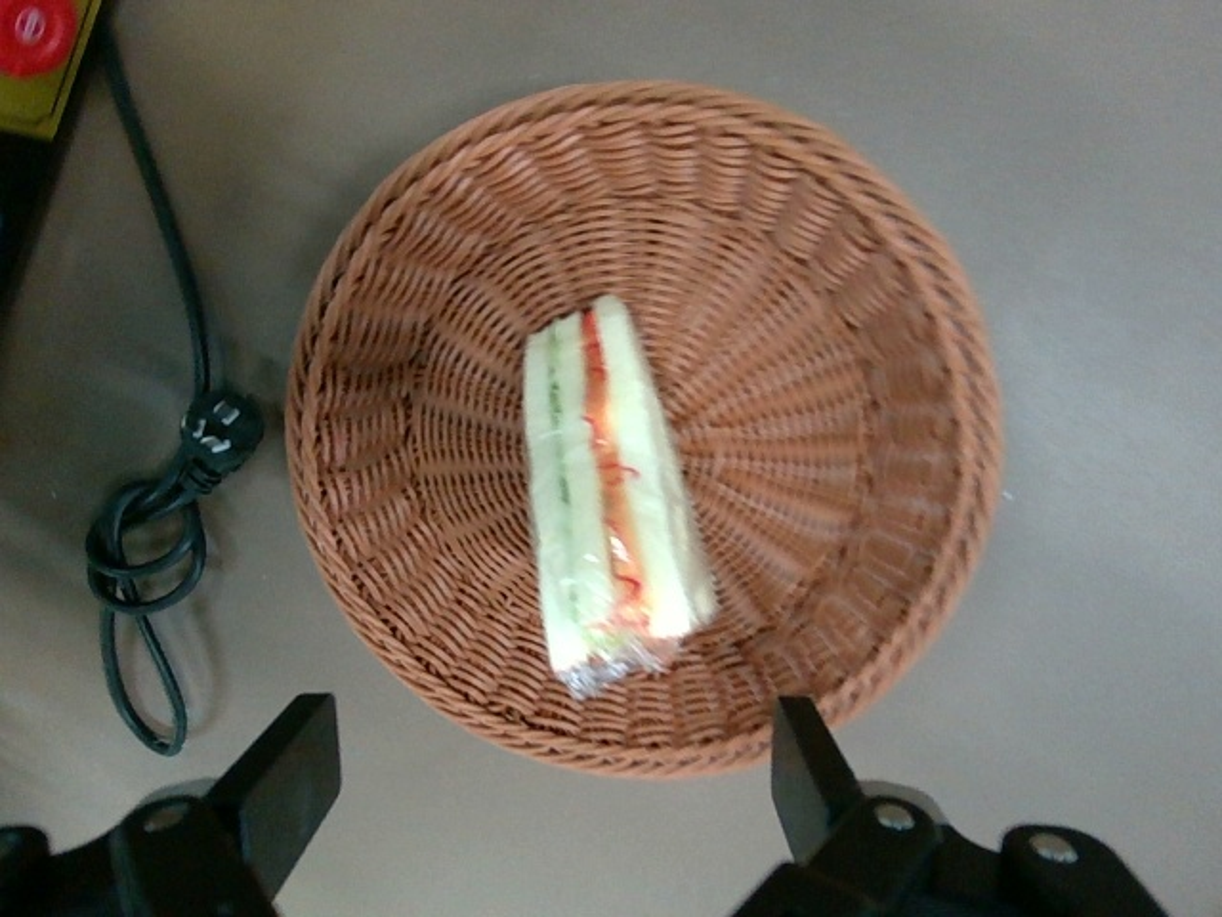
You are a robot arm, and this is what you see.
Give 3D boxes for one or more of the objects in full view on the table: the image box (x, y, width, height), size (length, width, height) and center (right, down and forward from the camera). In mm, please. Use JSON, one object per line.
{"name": "black power cord", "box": [86, 27, 177, 730], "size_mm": [347, 94, 31], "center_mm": [-217, -21, 366]}

